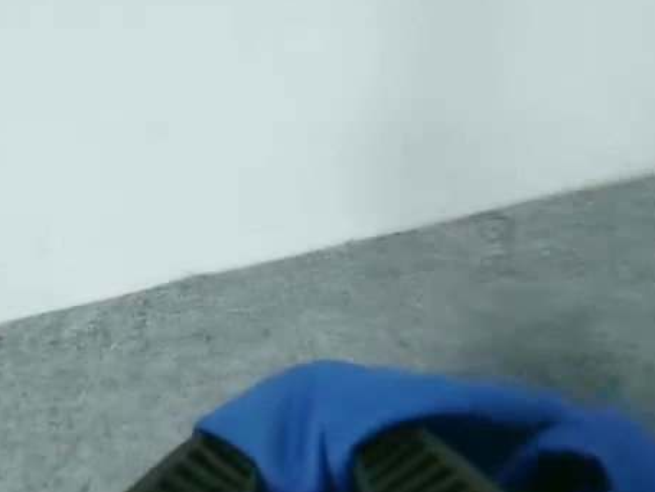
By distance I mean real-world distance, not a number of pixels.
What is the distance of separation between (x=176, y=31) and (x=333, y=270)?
16.3cm

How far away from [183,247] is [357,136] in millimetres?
129

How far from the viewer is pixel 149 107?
0.338 metres

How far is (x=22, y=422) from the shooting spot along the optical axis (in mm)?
378

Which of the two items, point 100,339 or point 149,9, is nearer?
point 149,9

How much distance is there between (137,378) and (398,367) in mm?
153

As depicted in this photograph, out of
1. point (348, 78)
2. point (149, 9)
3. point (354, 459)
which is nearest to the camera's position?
point (354, 459)

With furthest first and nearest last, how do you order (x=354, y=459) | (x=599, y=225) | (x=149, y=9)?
(x=599, y=225)
(x=149, y=9)
(x=354, y=459)

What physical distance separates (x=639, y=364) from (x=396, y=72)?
7.64 inches

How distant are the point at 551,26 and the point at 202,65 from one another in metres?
0.176

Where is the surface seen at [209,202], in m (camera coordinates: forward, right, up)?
(0.385, -0.069, 0.025)

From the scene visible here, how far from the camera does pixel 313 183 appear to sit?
385 mm

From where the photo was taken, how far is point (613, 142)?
0.385 metres

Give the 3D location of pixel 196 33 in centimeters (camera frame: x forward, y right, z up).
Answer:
(31.5, -6.1, 9.9)

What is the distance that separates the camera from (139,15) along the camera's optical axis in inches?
12.01

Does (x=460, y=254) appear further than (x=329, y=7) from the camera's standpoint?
Yes

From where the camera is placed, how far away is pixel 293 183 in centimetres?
38.4

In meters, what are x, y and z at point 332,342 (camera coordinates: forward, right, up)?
(0.369, 0.003, -0.055)

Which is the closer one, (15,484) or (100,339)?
(15,484)

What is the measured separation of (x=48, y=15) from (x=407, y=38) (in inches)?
6.50

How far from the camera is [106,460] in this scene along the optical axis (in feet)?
1.148

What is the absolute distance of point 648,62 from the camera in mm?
353

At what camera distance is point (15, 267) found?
1.315 feet
